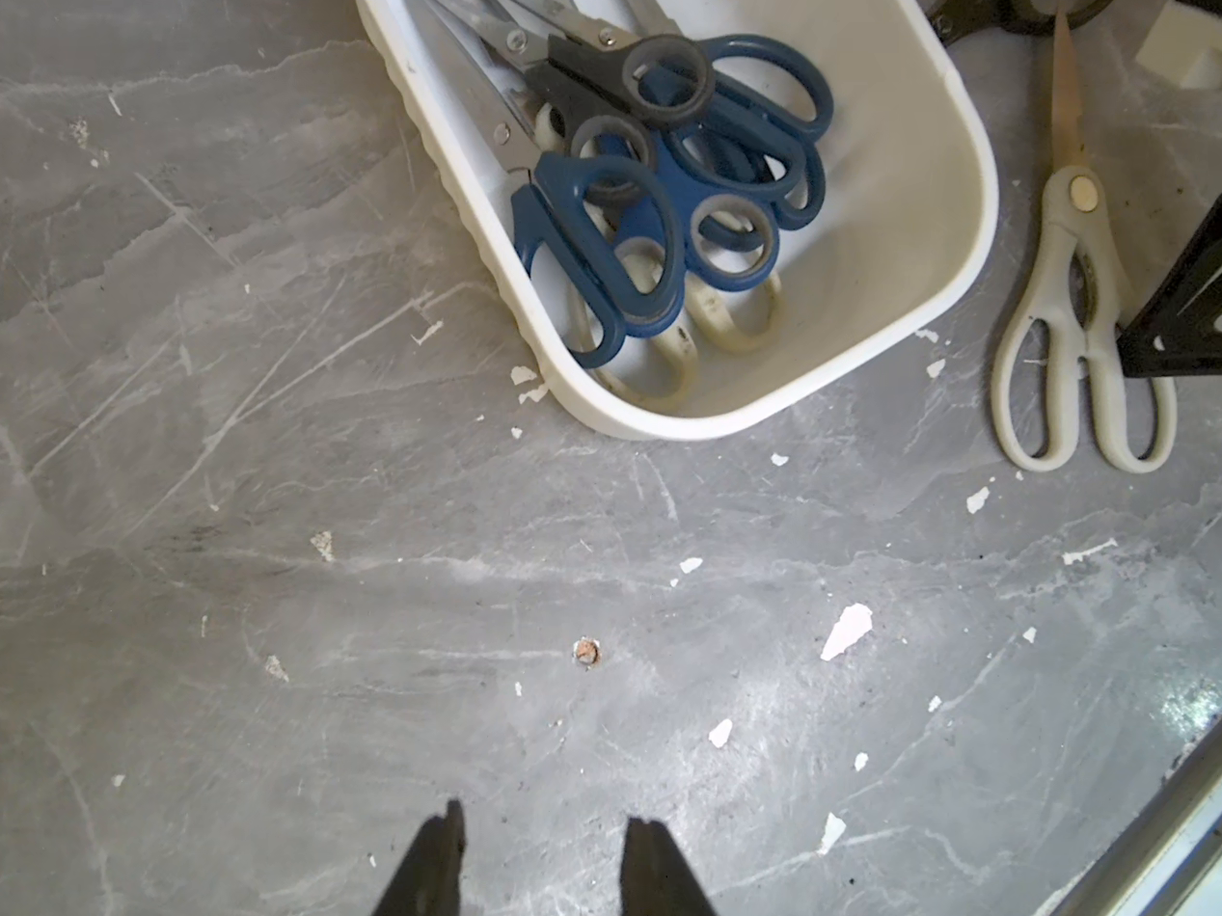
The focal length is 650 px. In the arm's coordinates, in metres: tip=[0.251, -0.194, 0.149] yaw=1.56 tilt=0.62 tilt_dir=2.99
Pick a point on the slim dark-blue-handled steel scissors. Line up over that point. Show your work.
Slim dark-blue-handled steel scissors: at (551, 180)
Spot straight below the gripper: (492, 703)
Error right in the picture: about 0.018 m
Error up in the picture: about 0.170 m
Picture right, in the arm's axes = (cos(yaw), sin(yaw)) = (cos(1.56), sin(1.56)) = (0.011, 1.000)
Picture up, in the arm's axes = (-sin(yaw), cos(yaw)) = (-1.000, 0.011)
Move = error right * picture right + error up * picture up = 0.018 * (0.011, 1.000) + 0.170 * (-1.000, 0.011) = (-0.170, 0.020) m
New position = tip + move = (0.251, -0.194) + (-0.170, 0.020) = (0.081, -0.174) m
Distance to move = sqrt((-0.170)^2 + 0.020^2) = 0.171 m
Lined up before the move (within 0.02 m)? 0.171 >= 0.02, so no
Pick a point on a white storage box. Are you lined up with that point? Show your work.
White storage box: at (885, 260)
Spot straight below the gripper: (492, 703)
Error right in the picture: about 0.141 m
Error up in the picture: about 0.149 m
Picture right, in the arm's axes = (cos(yaw), sin(yaw)) = (cos(1.56), sin(1.56)) = (0.011, 1.000)
Picture up, in the arm's axes = (-sin(yaw), cos(yaw)) = (-1.000, 0.011)
Move = error right * picture right + error up * picture up = 0.141 * (0.011, 1.000) + 0.149 * (-1.000, 0.011) = (-0.147, 0.143) m
New position = tip + move = (0.251, -0.194) + (-0.147, 0.143) = (0.104, -0.051) m
Distance to move = sqrt((-0.147)^2 + 0.143^2) = 0.205 m
Lined up (within 0.02 m)? 0.205 >= 0.02, so no
